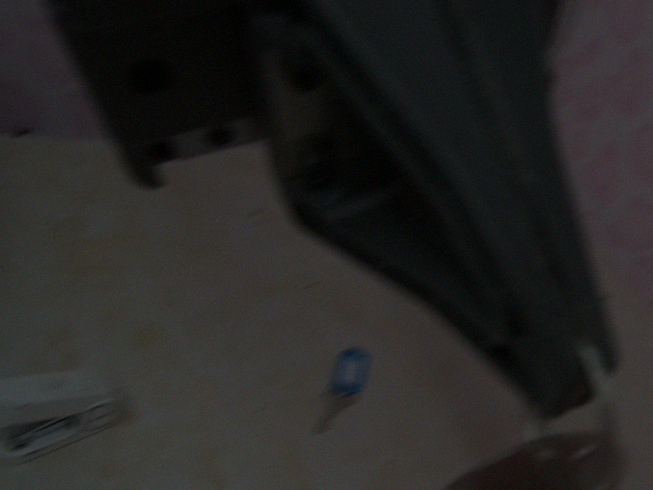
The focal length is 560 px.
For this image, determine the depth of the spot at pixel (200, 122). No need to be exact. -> Approximately 5 inches
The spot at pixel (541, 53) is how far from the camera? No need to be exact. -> Approximately 3 inches
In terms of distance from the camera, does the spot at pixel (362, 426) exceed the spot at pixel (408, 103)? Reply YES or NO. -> YES
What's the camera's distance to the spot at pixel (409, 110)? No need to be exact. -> Approximately 3 inches
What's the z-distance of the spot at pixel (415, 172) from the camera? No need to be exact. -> Approximately 3 inches
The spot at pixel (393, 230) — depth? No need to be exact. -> Approximately 4 inches
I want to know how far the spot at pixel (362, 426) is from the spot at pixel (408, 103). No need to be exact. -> Approximately 16 inches
